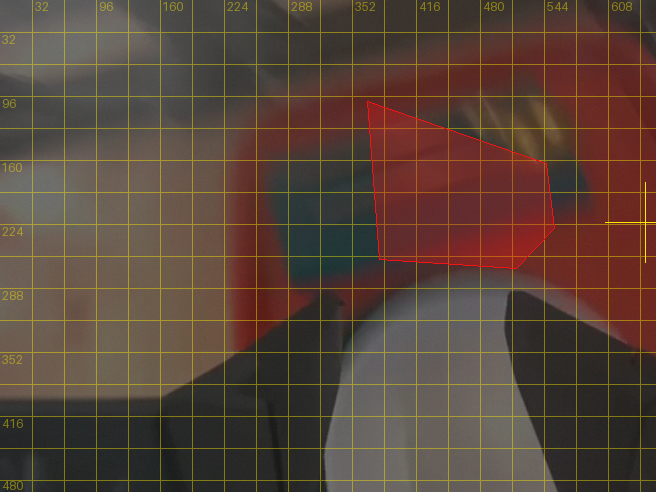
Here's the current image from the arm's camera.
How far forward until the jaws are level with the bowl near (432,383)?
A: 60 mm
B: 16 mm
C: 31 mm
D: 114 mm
D

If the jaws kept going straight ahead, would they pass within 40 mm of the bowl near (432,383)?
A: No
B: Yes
A

